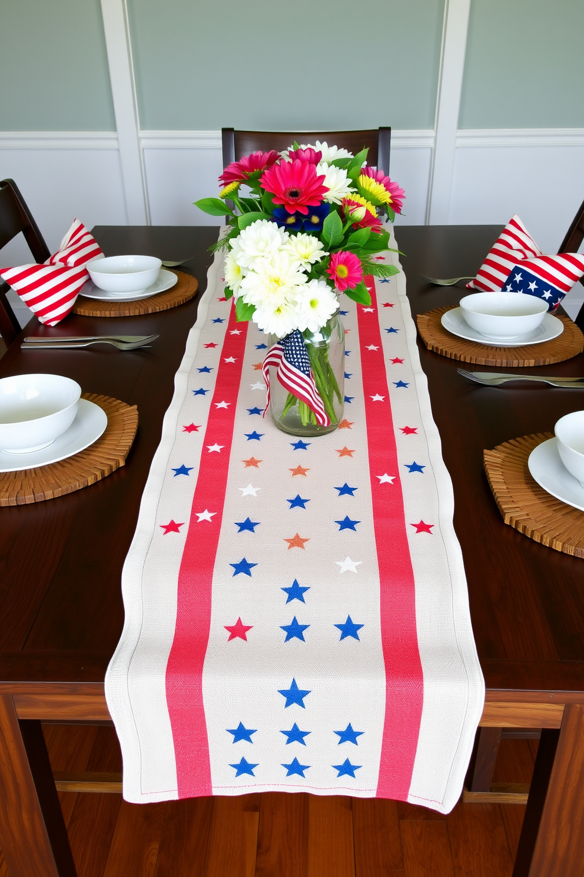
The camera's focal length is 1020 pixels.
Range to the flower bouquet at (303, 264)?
The flower bouquet at (303, 264) is at a depth of 1.36 m.

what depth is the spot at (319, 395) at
The distance between the camera and the spot at (319, 395) comes out to 1.50 m.

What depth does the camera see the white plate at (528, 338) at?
The depth at the white plate at (528, 338) is 1.80 m.

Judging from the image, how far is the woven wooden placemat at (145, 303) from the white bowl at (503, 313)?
The direct distance between the woven wooden placemat at (145, 303) and the white bowl at (503, 313) works out to 0.68 m.

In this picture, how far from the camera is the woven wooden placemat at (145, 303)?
The woven wooden placemat at (145, 303) appears at a camera distance of 1.98 m.

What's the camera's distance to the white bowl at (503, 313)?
Measured from the camera, the white bowl at (503, 313) is 1.85 m away.

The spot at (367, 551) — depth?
The distance between the camera and the spot at (367, 551) comes out to 1.31 m.

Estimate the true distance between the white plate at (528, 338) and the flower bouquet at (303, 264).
The straight-line distance between the white plate at (528, 338) and the flower bouquet at (303, 264) is 0.59 m.

